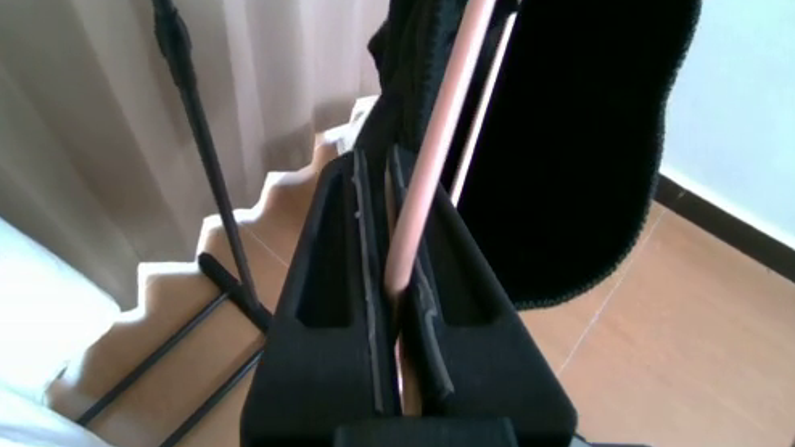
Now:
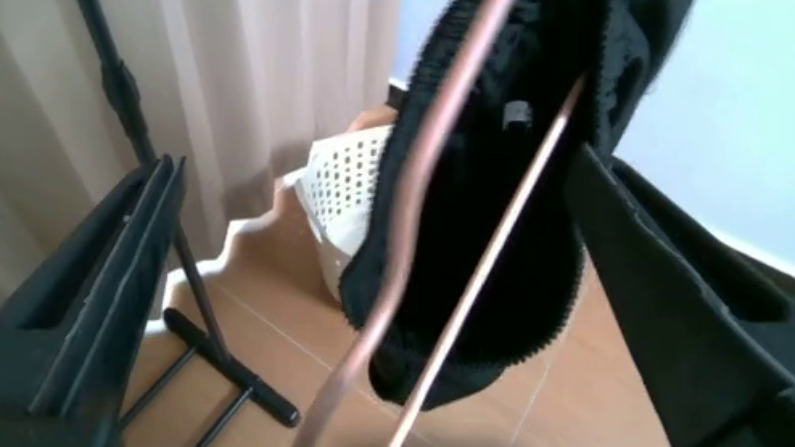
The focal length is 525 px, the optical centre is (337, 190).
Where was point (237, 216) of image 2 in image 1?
[275, 168]
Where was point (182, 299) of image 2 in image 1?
[217, 245]
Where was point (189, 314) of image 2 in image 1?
[222, 260]
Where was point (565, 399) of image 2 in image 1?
[588, 380]
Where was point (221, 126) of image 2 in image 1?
[266, 78]
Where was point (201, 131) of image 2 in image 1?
[247, 82]
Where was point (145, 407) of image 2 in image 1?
[176, 345]
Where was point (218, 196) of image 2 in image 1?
[258, 148]
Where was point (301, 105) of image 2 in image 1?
[348, 62]
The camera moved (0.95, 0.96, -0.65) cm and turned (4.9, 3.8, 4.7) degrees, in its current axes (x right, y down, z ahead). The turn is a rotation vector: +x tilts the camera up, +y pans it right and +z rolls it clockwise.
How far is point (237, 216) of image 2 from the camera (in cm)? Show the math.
Match in image 1: (275, 168)
Lens distortion: small
Without the rotation = (275, 168) rotated by (-4.9, -3.8, -4.7) degrees = (240, 220)
Disparity in y = 220 − 216 = 4 px, too small to triangulate
Estimated depth ≈ 127.3 cm
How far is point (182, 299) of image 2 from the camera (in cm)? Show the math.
Match in image 1: (217, 245)
Lens distortion: small
Without the rotation = (217, 245) rotated by (-4.9, -3.8, -4.7) degrees = (185, 304)
Disparity in y = 304 − 299 = 5 px, too small to triangulate
Estimated depth ≈ 129.7 cm
